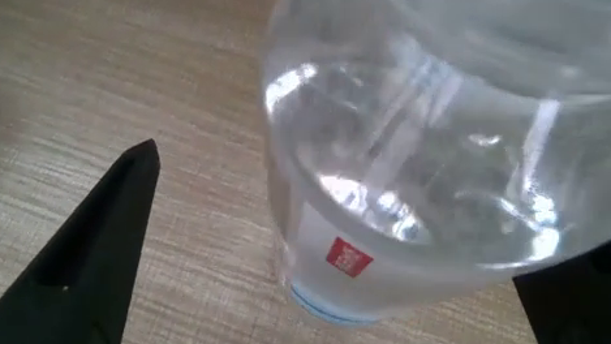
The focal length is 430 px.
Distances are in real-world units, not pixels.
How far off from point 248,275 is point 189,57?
0.128 metres

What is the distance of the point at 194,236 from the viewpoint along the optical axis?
20.0cm

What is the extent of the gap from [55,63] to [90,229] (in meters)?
0.185

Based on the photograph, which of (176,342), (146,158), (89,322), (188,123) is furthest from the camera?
(188,123)

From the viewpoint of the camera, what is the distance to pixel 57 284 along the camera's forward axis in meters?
0.074

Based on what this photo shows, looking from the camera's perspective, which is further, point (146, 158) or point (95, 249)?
point (146, 158)

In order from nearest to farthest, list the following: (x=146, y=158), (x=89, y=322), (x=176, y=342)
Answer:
(x=89, y=322), (x=146, y=158), (x=176, y=342)

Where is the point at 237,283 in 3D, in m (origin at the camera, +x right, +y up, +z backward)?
(-0.032, -0.052, -0.195)

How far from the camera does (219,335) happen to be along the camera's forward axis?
7.29 inches

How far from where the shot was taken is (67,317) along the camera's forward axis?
0.068 meters

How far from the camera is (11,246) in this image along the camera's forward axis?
18.5 cm

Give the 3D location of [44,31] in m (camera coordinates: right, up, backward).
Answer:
(-0.149, 0.081, -0.232)

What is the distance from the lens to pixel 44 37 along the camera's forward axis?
9.06 inches

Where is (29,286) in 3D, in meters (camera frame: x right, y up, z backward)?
(-0.049, -0.020, -0.071)

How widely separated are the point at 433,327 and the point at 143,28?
0.224 metres

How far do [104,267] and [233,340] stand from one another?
0.118m

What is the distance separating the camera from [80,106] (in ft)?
0.713

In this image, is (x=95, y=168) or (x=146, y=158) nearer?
(x=146, y=158)

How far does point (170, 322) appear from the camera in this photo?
0.184 m

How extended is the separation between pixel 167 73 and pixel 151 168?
13.9 cm

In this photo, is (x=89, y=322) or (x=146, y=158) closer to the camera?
(x=89, y=322)

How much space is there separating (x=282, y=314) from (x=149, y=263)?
66 millimetres

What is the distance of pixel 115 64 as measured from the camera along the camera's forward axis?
0.230 m
